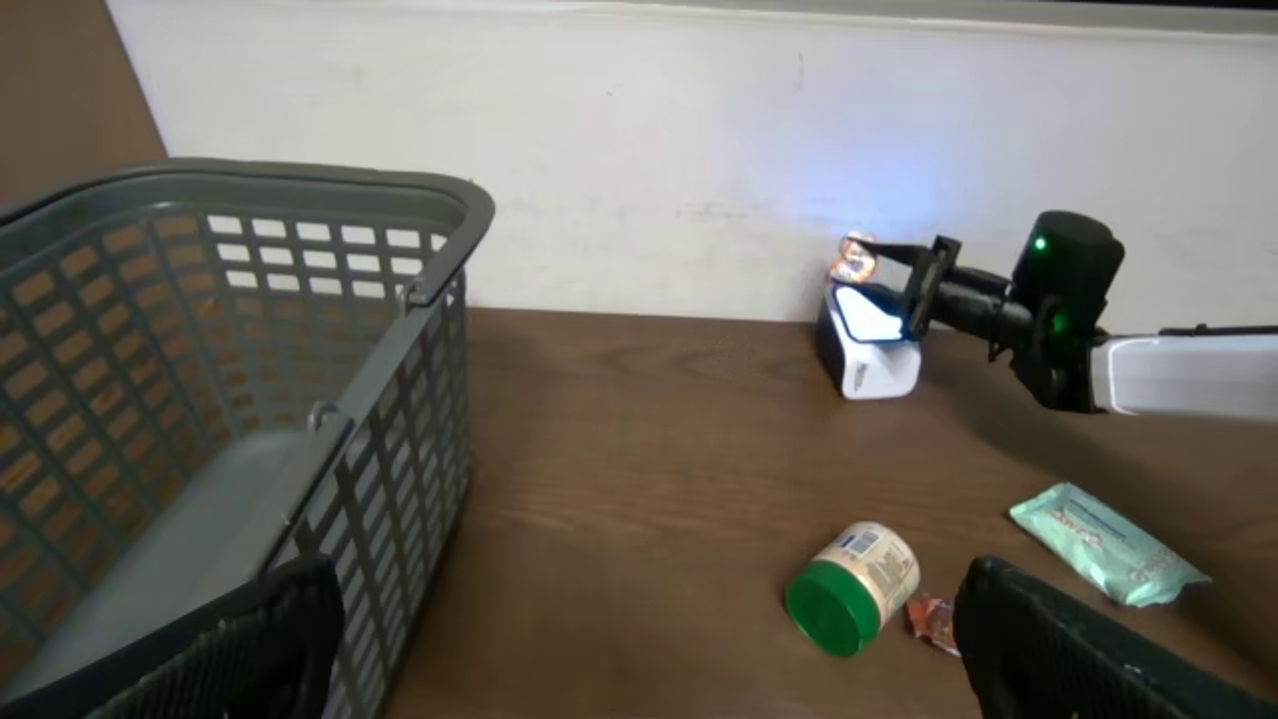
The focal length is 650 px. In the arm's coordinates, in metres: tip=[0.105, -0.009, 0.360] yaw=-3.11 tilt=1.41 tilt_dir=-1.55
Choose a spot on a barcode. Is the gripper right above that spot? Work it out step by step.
Barcode: pixel (867, 538)
Going straight down, the gripper lands: below the image
Gap right in the image ≈ 0.185 m
Gap up in the image ≈ 0.262 m
Image right, in the arm's axes = (cos(yaw), sin(yaw)) = (cos(-3.11), sin(-3.11)) = (-1.000, -0.032)
Image up, in the arm's axes = (-sin(yaw), cos(yaw)) = (0.032, -1.000)
Move = gap right × image right + gap up × image up = 0.185 × (-1.000, -0.032) + 0.262 × (0.032, -1.000) = (-0.177, -0.268) m
New position = tip + move = (0.105, -0.009) + (-0.177, -0.268) = (-0.072, -0.277) m
Distance to move = √((-0.177)² + (-0.268)²) = 0.321 m
Lined up (within 0.02 m)? 0.321 ≥ 0.02, so no
